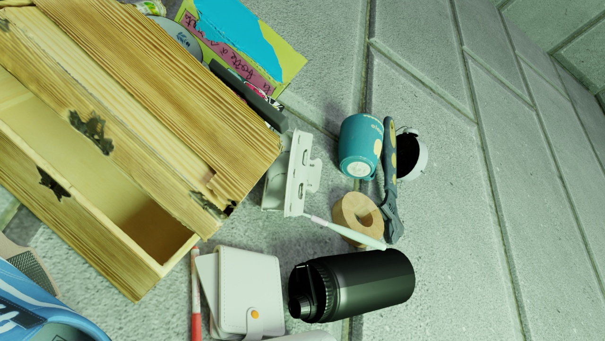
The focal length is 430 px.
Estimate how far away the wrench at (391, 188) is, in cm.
83.2
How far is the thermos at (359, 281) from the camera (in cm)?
60.9
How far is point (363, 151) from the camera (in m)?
0.777
